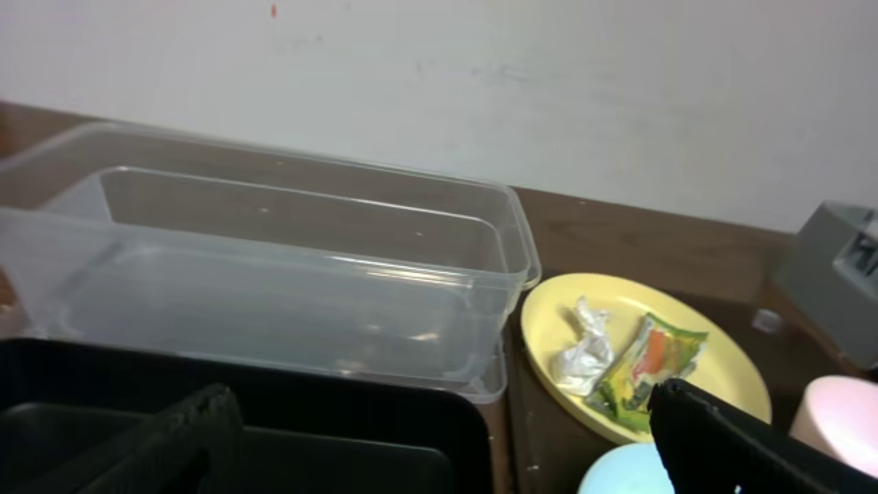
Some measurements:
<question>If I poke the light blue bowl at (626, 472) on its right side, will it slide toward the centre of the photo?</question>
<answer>Yes</answer>
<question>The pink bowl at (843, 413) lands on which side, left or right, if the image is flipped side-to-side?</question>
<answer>Left</answer>
